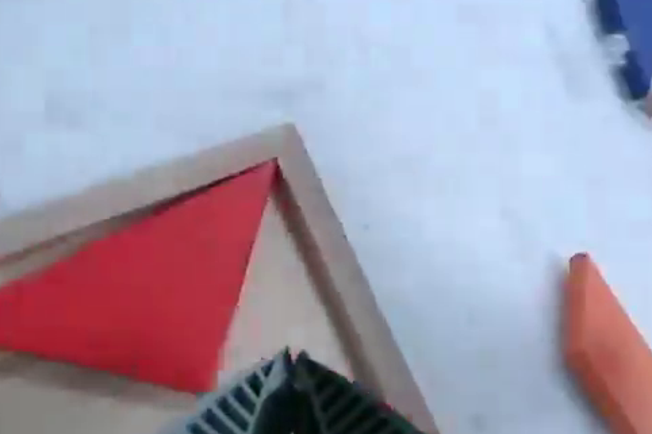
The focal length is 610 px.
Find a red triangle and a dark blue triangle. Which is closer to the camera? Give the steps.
Red triangle: pixel (122, 298), depth ≈ 14.9 cm
Dark blue triangle: pixel (644, 18), depth ≈ 21.7 cm
Depths: 14.9 < 21.7
Closer: red triangle
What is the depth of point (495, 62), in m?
0.200
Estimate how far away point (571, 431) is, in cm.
18.6
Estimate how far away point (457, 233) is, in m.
0.186
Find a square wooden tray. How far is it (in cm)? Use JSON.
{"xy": [345, 283], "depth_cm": 17.0}
